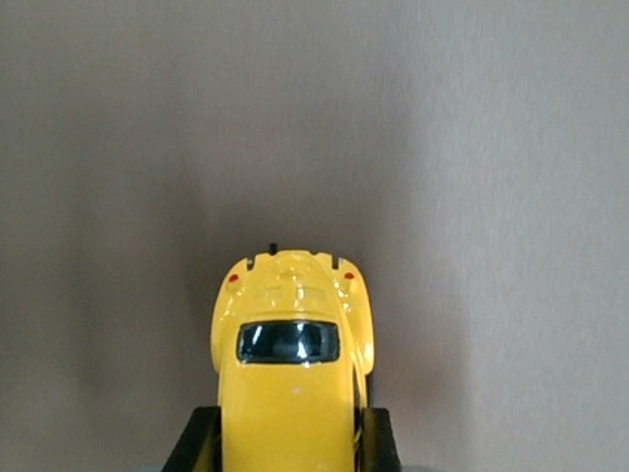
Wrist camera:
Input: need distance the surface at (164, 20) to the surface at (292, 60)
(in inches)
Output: I'd say 1.6 inches.
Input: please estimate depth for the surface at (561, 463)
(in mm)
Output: The depth is 175 millimetres.
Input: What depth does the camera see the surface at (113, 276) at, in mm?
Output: Depth: 180 millimetres.
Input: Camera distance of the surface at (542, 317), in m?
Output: 0.172 metres.
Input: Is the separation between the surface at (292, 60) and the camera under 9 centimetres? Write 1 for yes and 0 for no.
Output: 0
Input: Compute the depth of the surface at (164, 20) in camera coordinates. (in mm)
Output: Somewhere near 172 millimetres.
